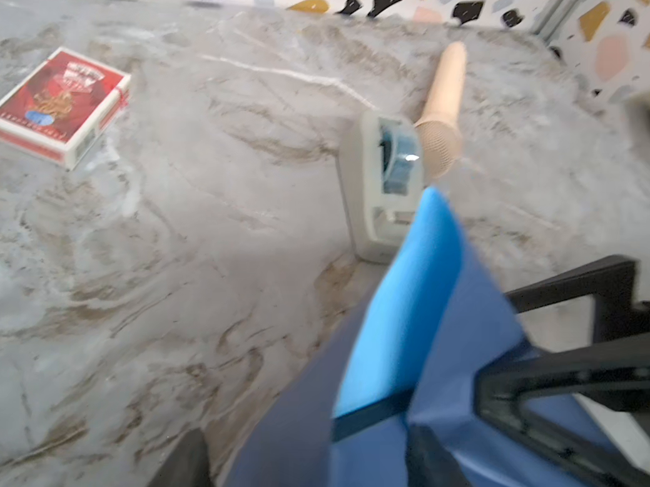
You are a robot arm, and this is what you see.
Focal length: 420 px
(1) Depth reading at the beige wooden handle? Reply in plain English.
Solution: Around 39.0 cm.
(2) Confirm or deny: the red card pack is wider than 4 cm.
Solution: yep
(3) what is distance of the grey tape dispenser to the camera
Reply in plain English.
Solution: Approximately 32.9 cm.
